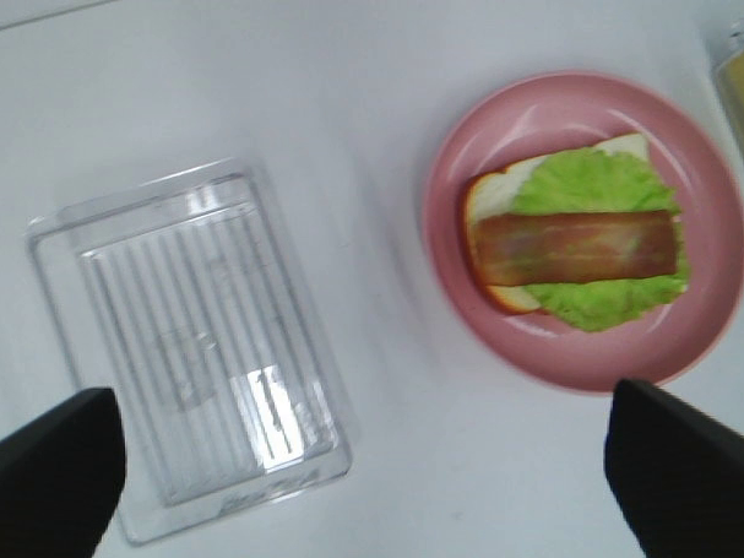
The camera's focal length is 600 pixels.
| fingertip approach distance the bacon strip | 25.7 centimetres |
| the bacon strip left/right of gripper | Right |
